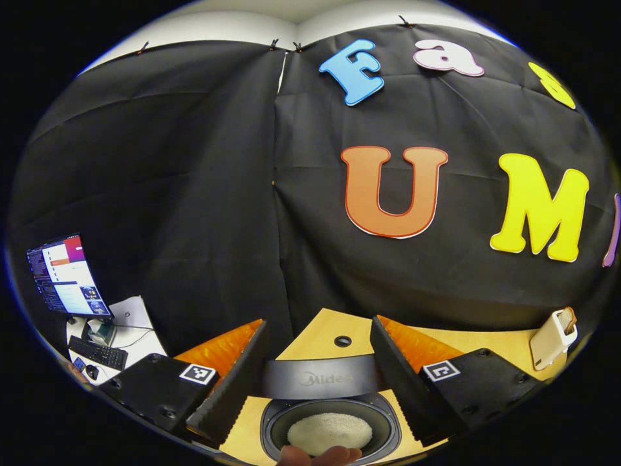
What depth would a depth sensor at the camera report for the point at (383,208)? In millimeters, please. A rough figure will do.
566 mm
Which of the point at (353,270) or the point at (425,105) is the shorter distance from the camera?
the point at (425,105)
Work out how far the point at (444,198) is from the camera's viewpoint. In millimeters, please. A rough figure will do.
450 mm
The point at (291,240) farther than the point at (434,243) by? In millimeters, please. A rough figure will do.
295 mm
Between the point at (353,270) and the point at (383,208), how far is it? In millimeters, please. A rough figure will do.
244 mm
Depth to the point at (492,248), please. In millimeters, please. A rough figure will do.
378 mm
